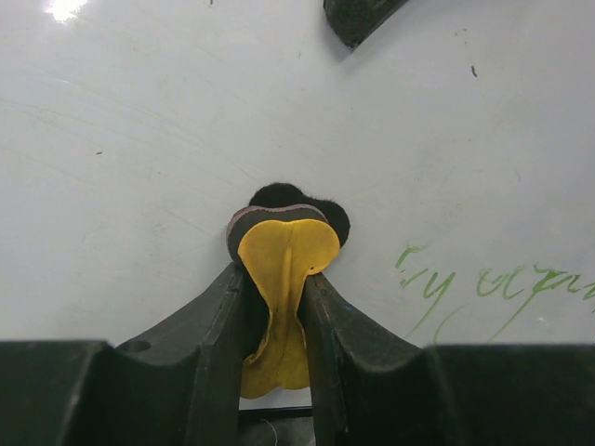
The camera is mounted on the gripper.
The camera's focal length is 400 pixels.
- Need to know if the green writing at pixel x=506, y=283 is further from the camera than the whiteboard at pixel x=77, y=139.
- Yep
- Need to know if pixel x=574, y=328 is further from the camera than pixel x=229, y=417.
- Yep
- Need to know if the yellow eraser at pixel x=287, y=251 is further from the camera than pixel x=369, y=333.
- Yep
